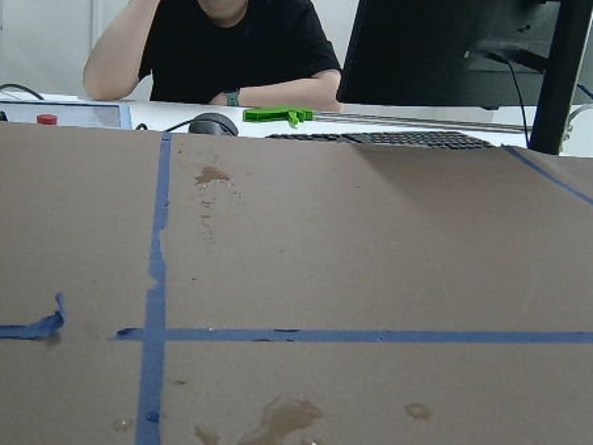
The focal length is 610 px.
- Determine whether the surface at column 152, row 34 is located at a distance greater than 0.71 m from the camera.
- yep
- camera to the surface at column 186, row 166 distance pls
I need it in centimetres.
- about 55.1 cm
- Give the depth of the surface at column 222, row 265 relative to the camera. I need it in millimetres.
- about 372 mm
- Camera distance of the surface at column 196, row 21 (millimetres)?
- about 1319 mm
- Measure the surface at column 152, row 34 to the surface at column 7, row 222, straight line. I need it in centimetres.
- about 103.7 cm
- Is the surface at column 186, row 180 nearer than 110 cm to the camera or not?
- yep
